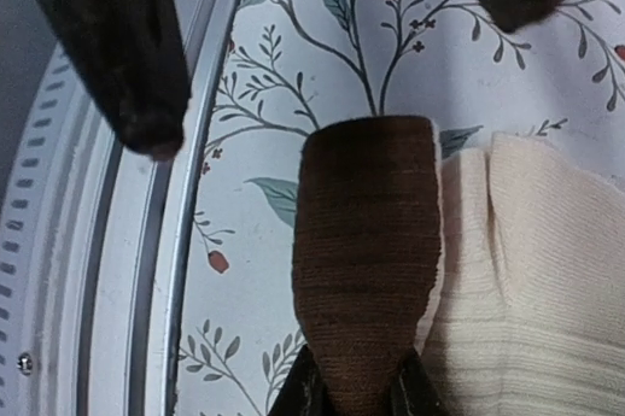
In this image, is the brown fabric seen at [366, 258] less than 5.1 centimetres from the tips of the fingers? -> Yes.
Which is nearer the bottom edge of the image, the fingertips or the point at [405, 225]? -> The fingertips.
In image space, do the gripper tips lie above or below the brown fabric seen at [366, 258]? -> Below.
